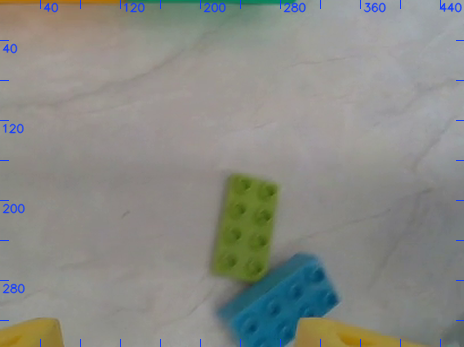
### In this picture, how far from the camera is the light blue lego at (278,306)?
24.0 cm

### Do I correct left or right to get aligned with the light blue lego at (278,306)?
right

